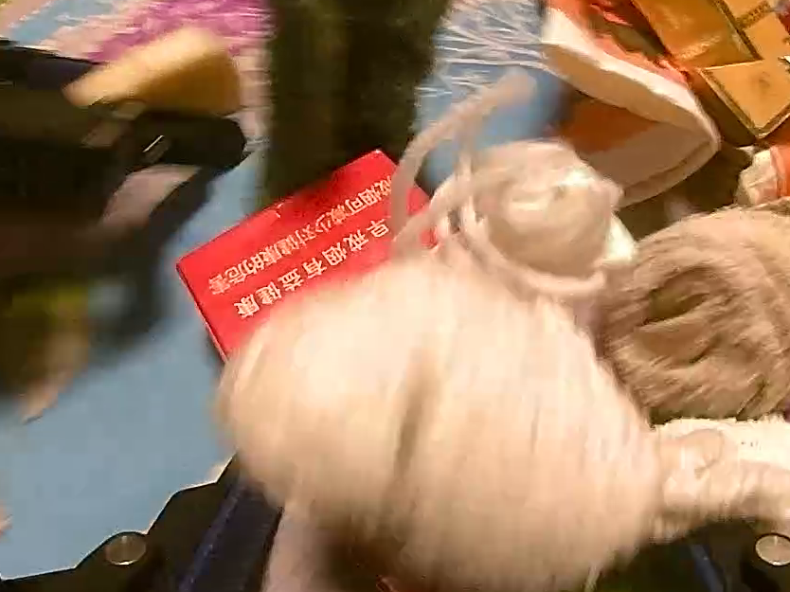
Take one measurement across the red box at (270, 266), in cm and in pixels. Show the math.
Actual span ≈ 4.7 cm
Edges: (198, 311), (389, 194)
Apparent span = √((389 − 198)² + (311 − 194)²) = 224 px
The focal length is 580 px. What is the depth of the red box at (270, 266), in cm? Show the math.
Depth = focal length × actual span ÷ apparent span = 580 × 4.7 ÷ 224 = 12.2 cm
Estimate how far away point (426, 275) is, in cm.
8.9
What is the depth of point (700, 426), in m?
0.096
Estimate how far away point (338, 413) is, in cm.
7.3
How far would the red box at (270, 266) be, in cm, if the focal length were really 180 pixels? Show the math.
Depth = focal length × actual span ÷ apparent span = 180 × 4.7 ÷ 224 = 3.8 cm
